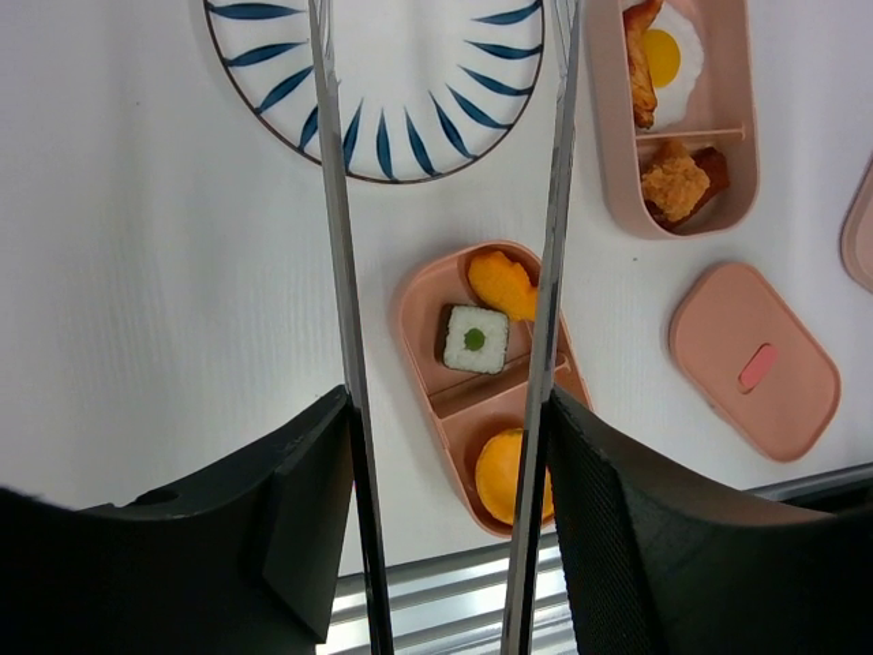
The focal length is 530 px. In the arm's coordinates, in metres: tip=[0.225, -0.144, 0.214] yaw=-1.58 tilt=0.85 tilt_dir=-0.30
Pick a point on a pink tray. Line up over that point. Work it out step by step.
Pink tray: pixel (468, 408)
Going straight down, the gripper lands at: (351, 339)
Gap right in the image ≈ 0.066 m
Gap up in the image ≈ -0.042 m
Image right, in the arm's axes = (cos(yaw), sin(yaw)) = (cos(-1.58), sin(-1.58)) = (-0.009, -1.000)
Image up, in the arm's axes = (-sin(yaw), cos(yaw)) = (1.000, -0.009)
Move = gap right × image right + gap up × image up = 0.066 × (-0.009, -1.000) + (-0.042) × (1.000, -0.009) = (-0.043, -0.066) m
New position = tip + move = (0.225, -0.144) + (-0.043, -0.066) = (0.182, -0.210) m
Length of the move = √((-0.043)² + (-0.066)²) = 0.079 m
Lined up before moving (within 0.02 m)? 0.079 ≥ 0.02, so no
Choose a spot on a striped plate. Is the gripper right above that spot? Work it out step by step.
Striped plate: pixel (438, 75)
Going straight down, the gripper lands at: (351, 339)
Gap right in the image ≈ 0.054 m
Gap up in the image ≈ 0.166 m
Image right, in the arm's axes = (cos(yaw), sin(yaw)) = (cos(-1.58), sin(-1.58)) = (-0.009, -1.000)
Image up, in the arm's axes = (-sin(yaw), cos(yaw)) = (1.000, -0.009)
Move = gap right × image right + gap up × image up = 0.054 × (-0.009, -1.000) + 0.166 × (1.000, -0.009) = (0.166, -0.055) m
New position = tip + move = (0.225, -0.144) + (0.166, -0.055) = (0.391, -0.199) m
Length of the move = √(0.166² + (-0.055)²) = 0.175 m
Lined up (within 0.02 m)? 0.175 ≥ 0.02, so no
